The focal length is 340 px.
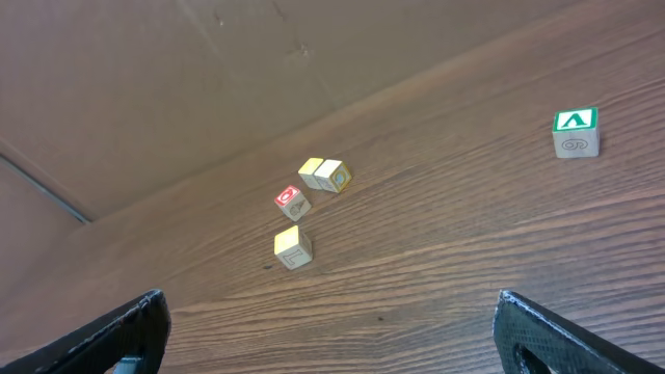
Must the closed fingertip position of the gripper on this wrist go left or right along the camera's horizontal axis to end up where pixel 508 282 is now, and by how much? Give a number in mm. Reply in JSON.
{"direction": "right", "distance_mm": 130}

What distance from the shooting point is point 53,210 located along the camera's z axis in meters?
0.961

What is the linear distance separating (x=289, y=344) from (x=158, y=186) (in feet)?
2.216

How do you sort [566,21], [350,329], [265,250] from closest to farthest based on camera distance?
[350,329] < [265,250] < [566,21]

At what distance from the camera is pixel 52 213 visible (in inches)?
38.07

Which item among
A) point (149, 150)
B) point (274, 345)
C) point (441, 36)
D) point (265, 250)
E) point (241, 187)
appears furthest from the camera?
point (149, 150)

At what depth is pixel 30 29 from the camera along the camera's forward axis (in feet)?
2.016

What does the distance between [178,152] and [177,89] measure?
0.156m

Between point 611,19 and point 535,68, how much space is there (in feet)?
0.356

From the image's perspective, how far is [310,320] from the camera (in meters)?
0.308

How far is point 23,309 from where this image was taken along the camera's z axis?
2.289ft

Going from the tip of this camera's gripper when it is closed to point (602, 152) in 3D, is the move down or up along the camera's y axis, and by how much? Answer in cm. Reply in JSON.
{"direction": "up", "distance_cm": 6.3}

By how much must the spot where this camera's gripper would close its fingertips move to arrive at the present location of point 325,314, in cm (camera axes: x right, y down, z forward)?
(-0.3, 8.2, 21.1)

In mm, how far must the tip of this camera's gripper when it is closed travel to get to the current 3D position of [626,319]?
204

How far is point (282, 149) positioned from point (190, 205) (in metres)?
0.212

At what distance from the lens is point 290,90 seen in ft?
2.053

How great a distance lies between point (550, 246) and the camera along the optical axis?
0.247 metres

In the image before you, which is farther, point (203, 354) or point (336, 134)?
point (336, 134)

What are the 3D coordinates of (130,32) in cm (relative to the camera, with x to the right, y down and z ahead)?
(-35.5, -27.2, 59.5)

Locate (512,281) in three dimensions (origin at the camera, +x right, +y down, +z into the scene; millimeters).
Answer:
(133, 69, 243)

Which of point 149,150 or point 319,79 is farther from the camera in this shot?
point 149,150

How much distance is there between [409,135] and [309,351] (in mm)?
293

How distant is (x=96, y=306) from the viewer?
1.777 ft

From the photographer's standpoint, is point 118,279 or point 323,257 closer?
point 323,257

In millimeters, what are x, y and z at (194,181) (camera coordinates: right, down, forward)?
(-298, -9, 745)

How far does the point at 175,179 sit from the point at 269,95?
0.348 m

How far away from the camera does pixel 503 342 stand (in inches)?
3.54
